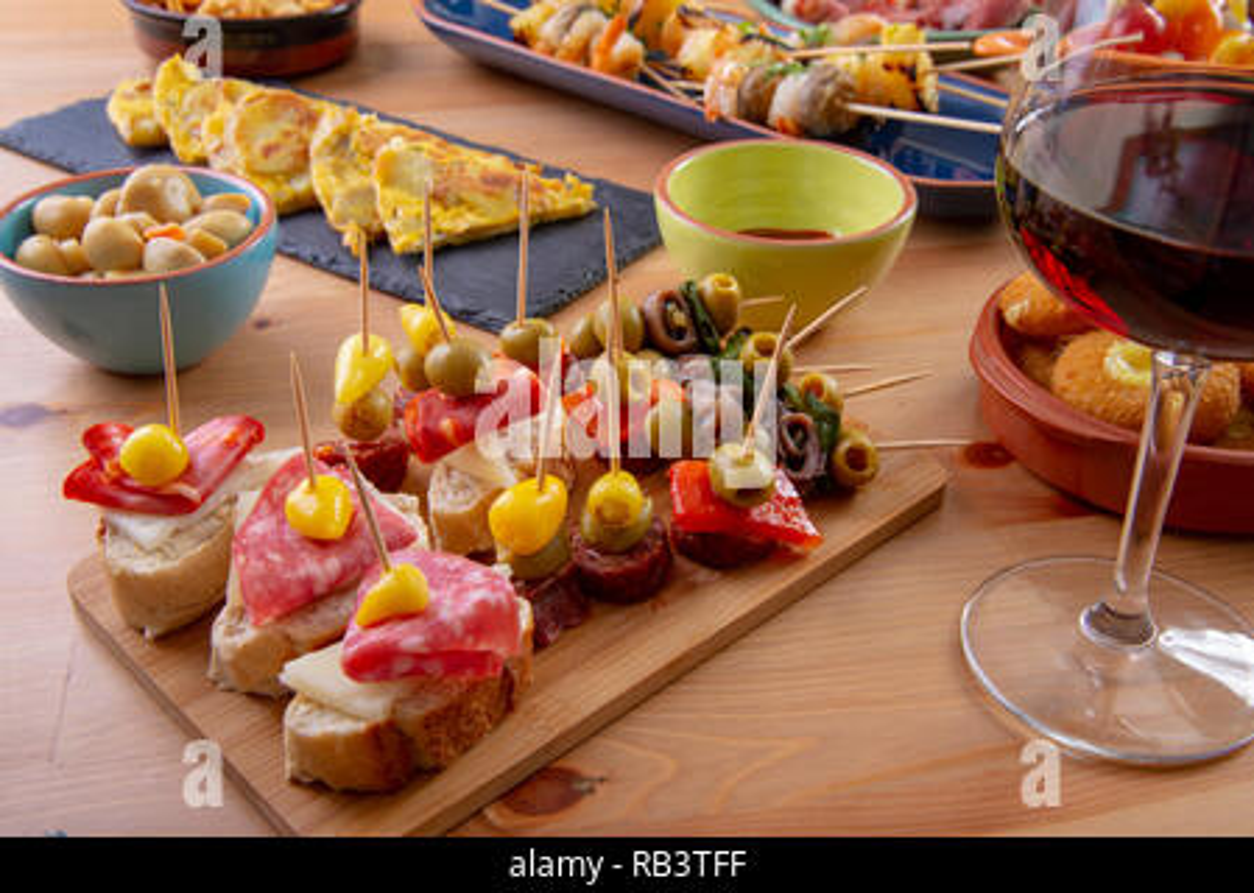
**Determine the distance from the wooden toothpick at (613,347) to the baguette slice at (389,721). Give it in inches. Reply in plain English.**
roughly 4.7 inches

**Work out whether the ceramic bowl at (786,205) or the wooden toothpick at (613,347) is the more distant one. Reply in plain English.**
The ceramic bowl is farther.

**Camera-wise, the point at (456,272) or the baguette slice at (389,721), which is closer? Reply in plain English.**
The baguette slice at (389,721), it seems.

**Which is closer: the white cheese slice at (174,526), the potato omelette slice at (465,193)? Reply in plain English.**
the white cheese slice

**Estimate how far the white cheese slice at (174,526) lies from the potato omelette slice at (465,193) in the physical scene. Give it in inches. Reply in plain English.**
Approximately 8.3 inches.

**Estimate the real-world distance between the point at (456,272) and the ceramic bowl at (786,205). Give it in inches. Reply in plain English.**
4.2 inches or so.

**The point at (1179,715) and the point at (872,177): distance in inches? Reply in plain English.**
About 8.4 inches.

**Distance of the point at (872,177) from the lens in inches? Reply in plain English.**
It's about 21.9 inches away.

